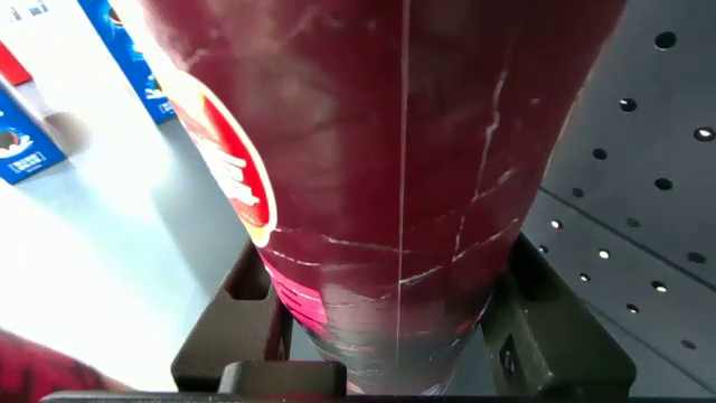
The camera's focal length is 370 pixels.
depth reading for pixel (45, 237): 0.30 metres
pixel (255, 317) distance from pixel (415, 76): 0.06 metres
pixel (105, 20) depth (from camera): 0.29 metres
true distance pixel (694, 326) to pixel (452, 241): 0.17 metres
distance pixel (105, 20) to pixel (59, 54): 0.30 metres
